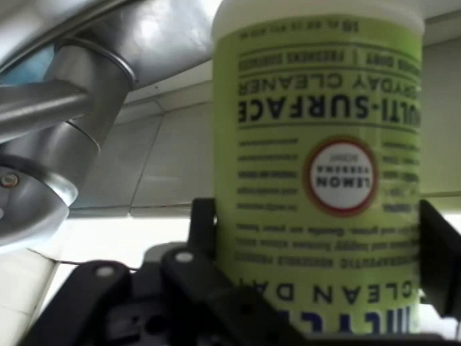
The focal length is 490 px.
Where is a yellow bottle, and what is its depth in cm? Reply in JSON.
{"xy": [320, 77], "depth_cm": 12.9}
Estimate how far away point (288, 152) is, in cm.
13.0
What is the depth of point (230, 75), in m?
0.143
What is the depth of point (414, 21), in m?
0.139
